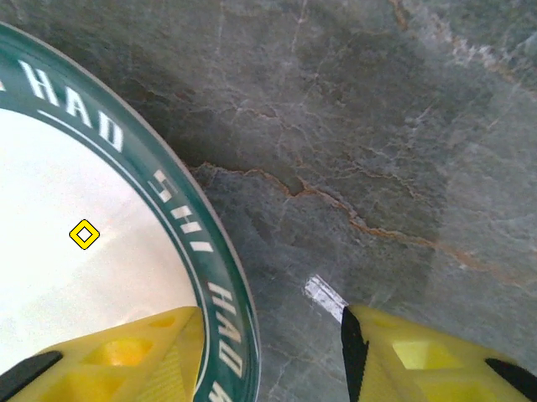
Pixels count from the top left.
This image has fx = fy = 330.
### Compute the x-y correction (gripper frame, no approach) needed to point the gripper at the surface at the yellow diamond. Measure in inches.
2.4 to the left / 0.6 up

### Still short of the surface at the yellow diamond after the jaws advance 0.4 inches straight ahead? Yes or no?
Yes.

